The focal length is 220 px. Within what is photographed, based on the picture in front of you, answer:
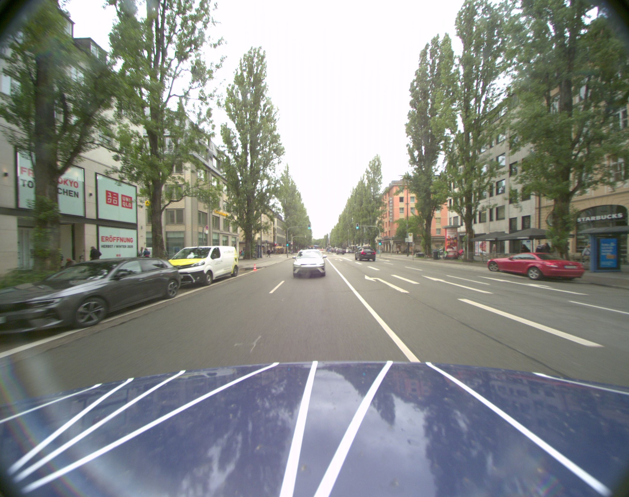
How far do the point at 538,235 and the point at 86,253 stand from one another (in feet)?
110

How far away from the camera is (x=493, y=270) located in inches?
519

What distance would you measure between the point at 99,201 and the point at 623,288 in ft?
103

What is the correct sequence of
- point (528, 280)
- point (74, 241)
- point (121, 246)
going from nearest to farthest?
point (528, 280), point (74, 241), point (121, 246)

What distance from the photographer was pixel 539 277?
10537 mm

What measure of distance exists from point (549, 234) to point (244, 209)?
29466 millimetres

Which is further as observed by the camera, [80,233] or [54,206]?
[80,233]

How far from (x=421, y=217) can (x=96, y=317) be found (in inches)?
1374

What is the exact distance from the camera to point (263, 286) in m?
10.2

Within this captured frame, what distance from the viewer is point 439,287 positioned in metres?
8.95

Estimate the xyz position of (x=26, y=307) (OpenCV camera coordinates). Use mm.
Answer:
(-5257, 1022, 4009)

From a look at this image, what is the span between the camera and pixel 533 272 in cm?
1079

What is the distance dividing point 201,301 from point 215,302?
785mm

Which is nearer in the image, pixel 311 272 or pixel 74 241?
pixel 311 272

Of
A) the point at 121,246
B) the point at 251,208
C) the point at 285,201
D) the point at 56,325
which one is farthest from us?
the point at 285,201

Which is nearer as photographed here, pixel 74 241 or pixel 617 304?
pixel 617 304

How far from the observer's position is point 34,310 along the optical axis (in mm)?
3944

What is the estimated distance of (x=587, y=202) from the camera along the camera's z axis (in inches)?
759

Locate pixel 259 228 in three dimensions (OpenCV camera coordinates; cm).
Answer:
(-832, -326, 3244)

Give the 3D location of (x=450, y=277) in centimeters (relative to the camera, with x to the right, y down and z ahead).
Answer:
(731, 146, 1195)

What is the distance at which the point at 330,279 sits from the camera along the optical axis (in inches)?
457

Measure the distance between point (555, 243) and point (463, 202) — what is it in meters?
8.87

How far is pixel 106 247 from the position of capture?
18.0m
